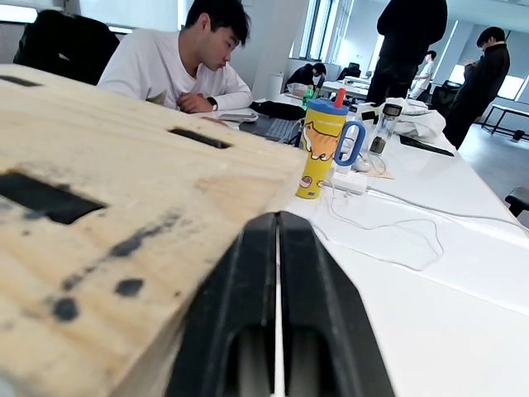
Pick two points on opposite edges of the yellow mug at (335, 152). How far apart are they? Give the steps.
Physical span ≈ 12.4 cm
Edge pixels: (303, 147), (357, 156)
Apparent span = √((357 − 303)² + (156 − 147)²) = 55 px
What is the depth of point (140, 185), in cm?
11.2
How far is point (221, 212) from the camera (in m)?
0.10
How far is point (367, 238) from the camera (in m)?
0.48
